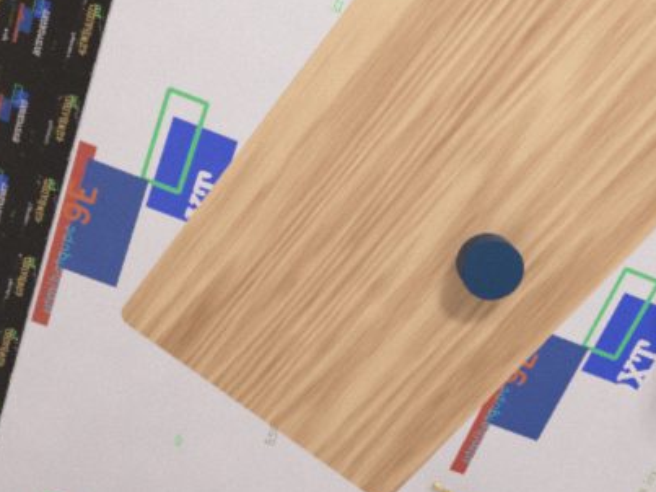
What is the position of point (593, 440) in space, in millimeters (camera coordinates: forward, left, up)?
(454, -185, -136)

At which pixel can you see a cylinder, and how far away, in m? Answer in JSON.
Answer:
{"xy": [489, 266], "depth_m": 0.400}

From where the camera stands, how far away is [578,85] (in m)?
0.393

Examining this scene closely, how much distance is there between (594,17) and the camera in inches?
15.10

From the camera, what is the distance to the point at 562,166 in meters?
0.405

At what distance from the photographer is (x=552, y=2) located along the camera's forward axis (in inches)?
15.03

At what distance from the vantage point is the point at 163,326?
0.434 meters

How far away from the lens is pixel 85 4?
1.158m

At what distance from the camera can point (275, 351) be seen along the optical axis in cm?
43.8

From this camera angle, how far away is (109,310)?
43.2 cm
